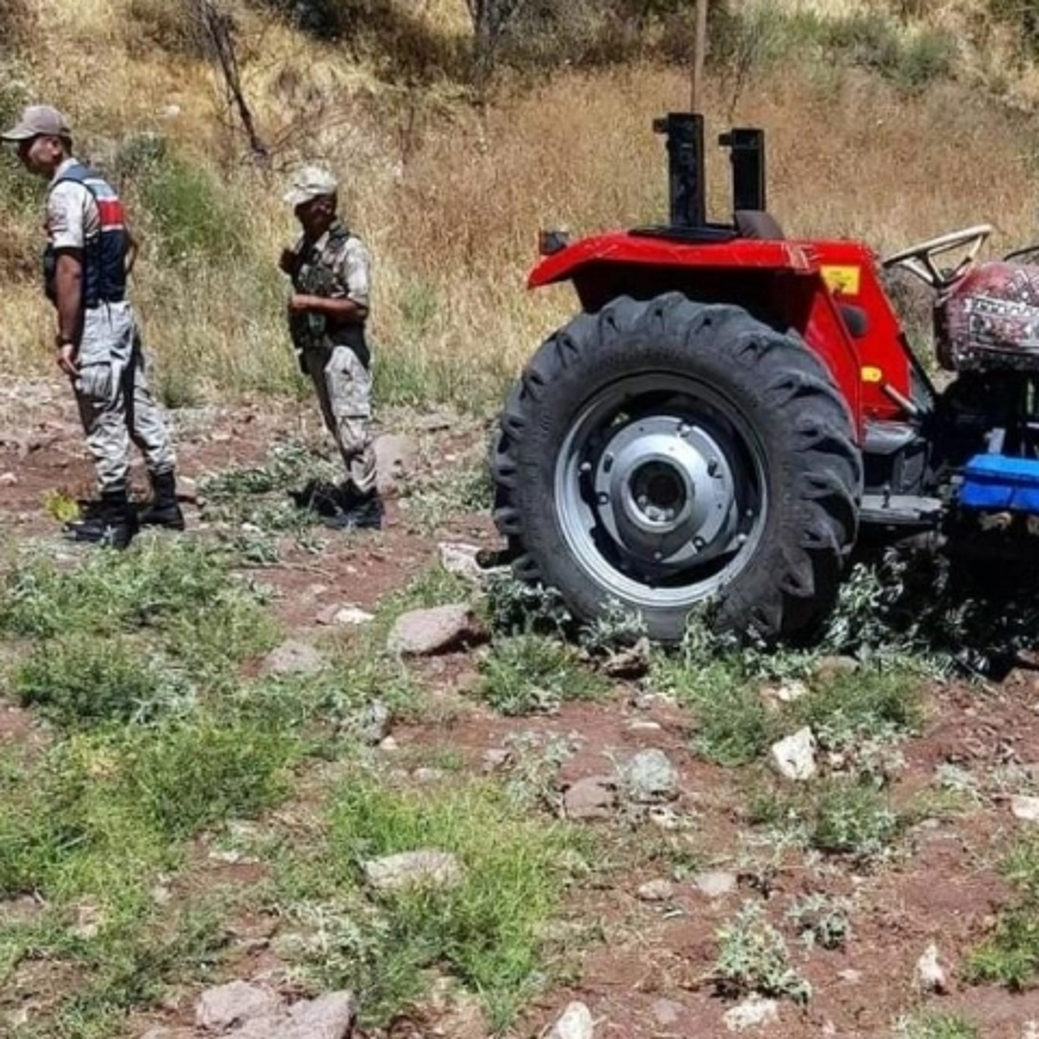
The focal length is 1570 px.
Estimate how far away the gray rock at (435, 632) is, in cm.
497.7
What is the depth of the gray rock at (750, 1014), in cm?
318.8
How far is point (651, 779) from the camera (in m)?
4.078
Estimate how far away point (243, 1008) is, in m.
3.127
